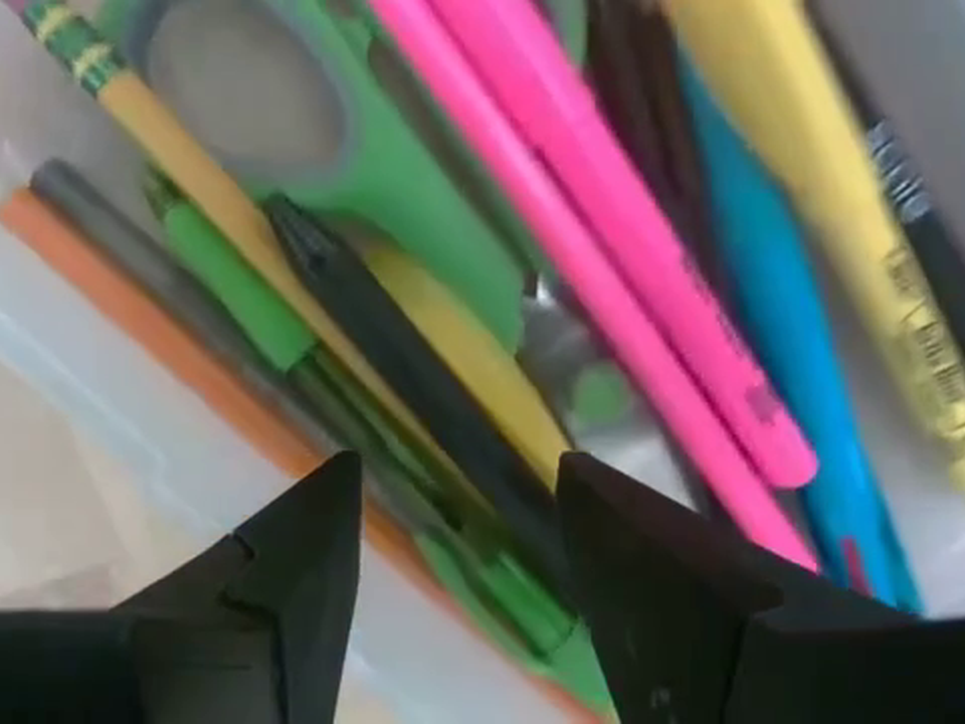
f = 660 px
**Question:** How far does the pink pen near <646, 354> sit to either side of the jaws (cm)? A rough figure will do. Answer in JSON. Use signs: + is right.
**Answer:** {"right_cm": 3}

